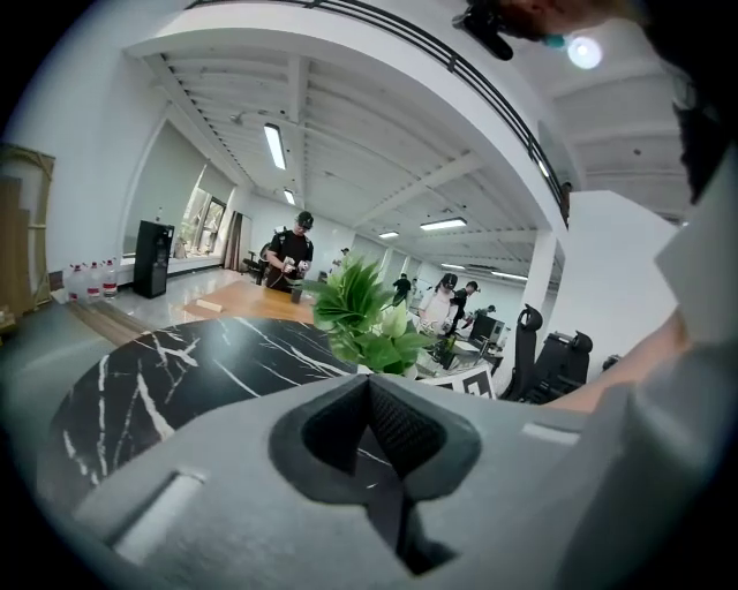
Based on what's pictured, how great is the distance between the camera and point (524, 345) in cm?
88.2

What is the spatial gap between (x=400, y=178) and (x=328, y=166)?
1409mm

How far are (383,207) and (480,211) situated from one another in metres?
2.07

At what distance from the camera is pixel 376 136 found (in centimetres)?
175.2

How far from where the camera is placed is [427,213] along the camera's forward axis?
3573 millimetres

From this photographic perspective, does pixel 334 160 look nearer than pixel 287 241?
No

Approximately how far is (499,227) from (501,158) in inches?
84.41

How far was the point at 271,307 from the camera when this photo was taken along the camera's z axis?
4.347 ft

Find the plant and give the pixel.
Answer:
(367, 328)

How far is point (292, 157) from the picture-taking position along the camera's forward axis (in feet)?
8.67

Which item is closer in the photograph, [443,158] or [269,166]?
[443,158]

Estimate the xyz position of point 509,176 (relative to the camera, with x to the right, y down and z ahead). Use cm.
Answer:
(144.1, -118.3, 129.3)

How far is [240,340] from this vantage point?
13.97 inches

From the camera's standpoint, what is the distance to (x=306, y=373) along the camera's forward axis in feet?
1.14

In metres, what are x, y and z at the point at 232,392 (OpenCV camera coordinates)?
(-0.219, 0.162, 0.216)

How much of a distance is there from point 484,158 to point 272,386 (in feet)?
7.13

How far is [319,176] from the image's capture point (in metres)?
3.33
